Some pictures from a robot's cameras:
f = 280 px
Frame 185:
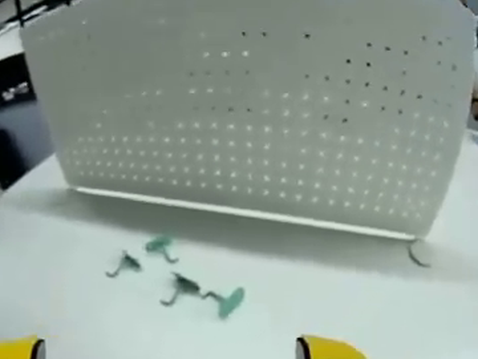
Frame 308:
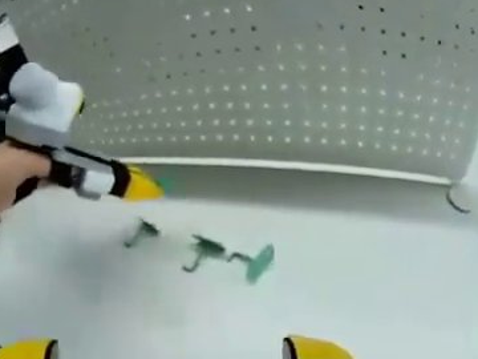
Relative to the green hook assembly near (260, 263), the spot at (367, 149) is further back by 84 millimetres.
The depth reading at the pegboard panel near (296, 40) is 300 millimetres.
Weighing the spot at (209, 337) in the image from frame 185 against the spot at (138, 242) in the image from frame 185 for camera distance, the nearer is the spot at (209, 337) in the image from frame 185.
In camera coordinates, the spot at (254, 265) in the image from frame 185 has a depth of 375 millimetres.
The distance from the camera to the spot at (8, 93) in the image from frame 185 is 2112 millimetres.
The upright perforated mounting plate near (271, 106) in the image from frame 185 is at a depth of 365 millimetres.
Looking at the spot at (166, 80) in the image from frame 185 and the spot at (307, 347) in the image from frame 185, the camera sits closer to the spot at (307, 347) in the image from frame 185.
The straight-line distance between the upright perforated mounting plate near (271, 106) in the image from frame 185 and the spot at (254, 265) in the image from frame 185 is 213 millimetres.
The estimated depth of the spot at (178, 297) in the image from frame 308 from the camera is 275 millimetres.
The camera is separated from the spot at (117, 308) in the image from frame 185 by 302 millimetres.
